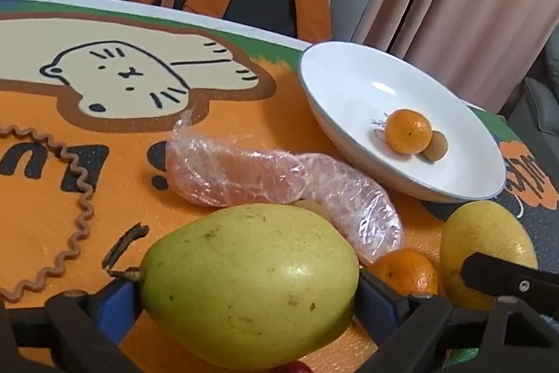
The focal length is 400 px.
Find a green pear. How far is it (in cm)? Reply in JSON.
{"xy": [252, 287], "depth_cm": 11.2}
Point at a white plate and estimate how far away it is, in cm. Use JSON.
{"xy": [355, 86], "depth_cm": 35.9}
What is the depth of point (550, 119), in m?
1.51
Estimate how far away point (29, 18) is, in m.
0.32
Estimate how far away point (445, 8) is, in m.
1.37
